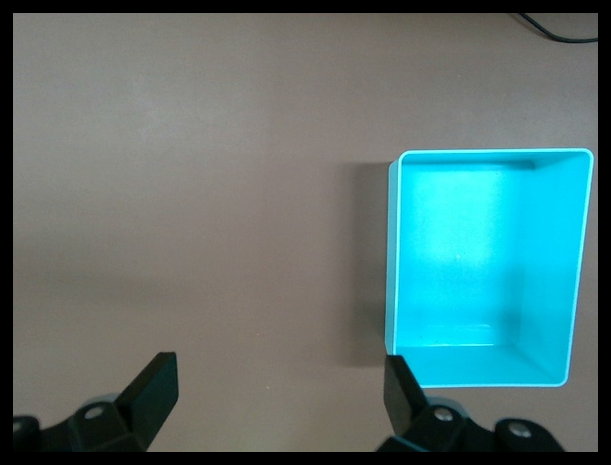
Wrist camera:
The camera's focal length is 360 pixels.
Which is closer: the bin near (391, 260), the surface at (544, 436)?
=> The surface at (544, 436)
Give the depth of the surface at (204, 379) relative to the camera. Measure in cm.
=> 60 cm
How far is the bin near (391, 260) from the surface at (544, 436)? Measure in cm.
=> 41 cm
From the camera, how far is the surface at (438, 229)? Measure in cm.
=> 55 cm
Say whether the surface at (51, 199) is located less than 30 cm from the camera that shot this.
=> Nope
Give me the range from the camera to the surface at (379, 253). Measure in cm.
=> 56 cm
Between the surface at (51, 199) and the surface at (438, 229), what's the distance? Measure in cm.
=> 61 cm
